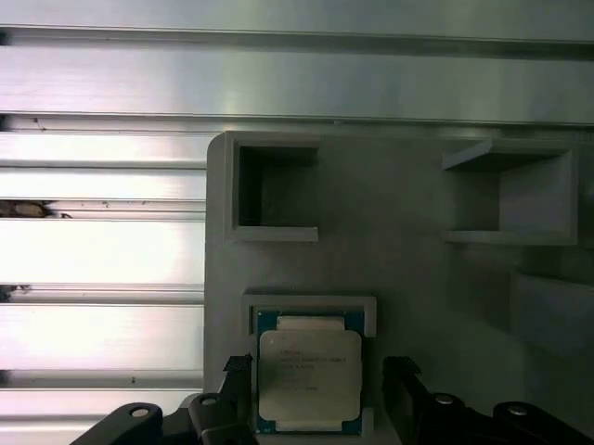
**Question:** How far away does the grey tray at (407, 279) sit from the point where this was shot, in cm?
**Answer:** Somewhere near 16.7 cm.

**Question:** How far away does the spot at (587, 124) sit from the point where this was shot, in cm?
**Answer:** Somewhere near 17.6 cm.

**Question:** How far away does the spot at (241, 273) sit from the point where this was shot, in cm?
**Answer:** Somewhere near 16.5 cm.

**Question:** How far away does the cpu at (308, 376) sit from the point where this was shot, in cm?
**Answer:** Somewhere near 15.2 cm.

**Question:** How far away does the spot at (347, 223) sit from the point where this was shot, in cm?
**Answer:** Somewhere near 16.6 cm.

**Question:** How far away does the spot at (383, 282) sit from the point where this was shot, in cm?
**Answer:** Somewhere near 16.7 cm.

